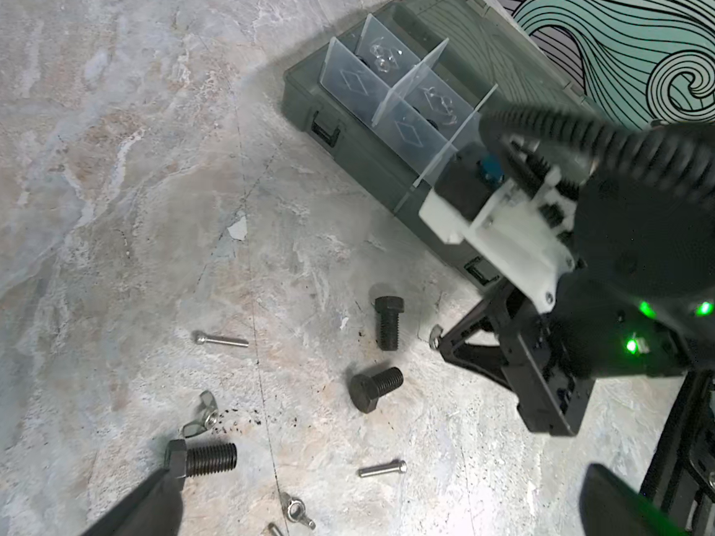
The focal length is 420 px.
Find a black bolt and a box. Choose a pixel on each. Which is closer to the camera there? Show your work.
Black bolt: at (207, 459), depth ~ 25.8 cm
Box: at (368, 172), depth ~ 39.8 cm
Depths: 25.8 < 39.8
Closer: black bolt
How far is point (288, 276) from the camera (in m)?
0.343
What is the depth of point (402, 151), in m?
0.428
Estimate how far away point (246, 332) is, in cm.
31.2
